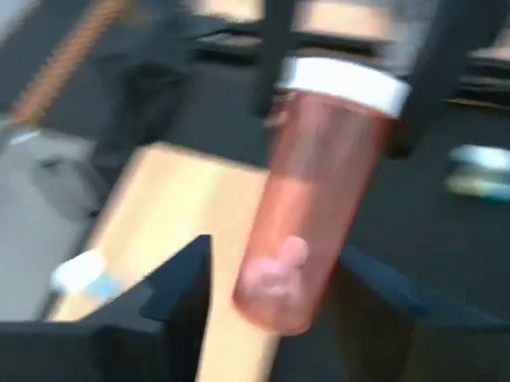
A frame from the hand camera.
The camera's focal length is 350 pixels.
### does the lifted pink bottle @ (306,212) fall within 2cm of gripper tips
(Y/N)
N

